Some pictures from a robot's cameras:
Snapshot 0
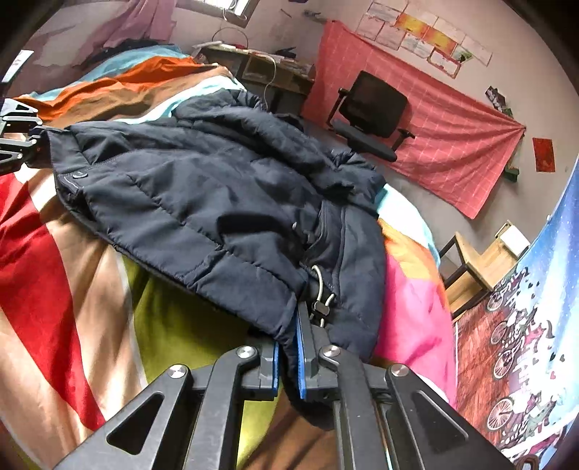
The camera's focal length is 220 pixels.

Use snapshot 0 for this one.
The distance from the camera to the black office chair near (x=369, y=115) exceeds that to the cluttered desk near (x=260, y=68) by 47.4 centimetres.
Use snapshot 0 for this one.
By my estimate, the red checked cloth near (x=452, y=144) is 128.9 centimetres from the camera.
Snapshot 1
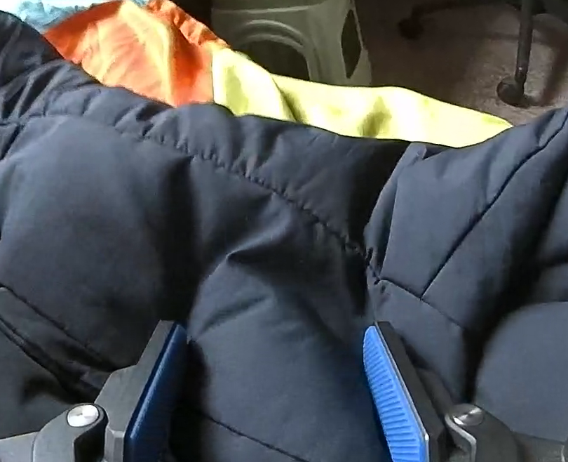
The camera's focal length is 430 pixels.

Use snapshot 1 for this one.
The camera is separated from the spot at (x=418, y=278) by 12.3 centimetres.
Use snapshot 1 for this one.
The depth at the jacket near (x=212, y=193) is 13.3 centimetres.
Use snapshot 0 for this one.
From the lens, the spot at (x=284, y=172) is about 28.7 centimetres away.
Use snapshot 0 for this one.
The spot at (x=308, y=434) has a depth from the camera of 14.6 centimetres.
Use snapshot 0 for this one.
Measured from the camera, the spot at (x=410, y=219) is 48.9 centimetres away.
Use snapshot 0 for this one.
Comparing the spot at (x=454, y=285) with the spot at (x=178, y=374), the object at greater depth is the spot at (x=454, y=285).
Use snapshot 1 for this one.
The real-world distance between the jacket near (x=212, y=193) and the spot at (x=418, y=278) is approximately 6.7 centimetres.
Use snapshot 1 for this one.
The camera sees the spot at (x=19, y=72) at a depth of 19.6 centimetres.
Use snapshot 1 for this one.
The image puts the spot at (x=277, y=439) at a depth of 9.2 centimetres.
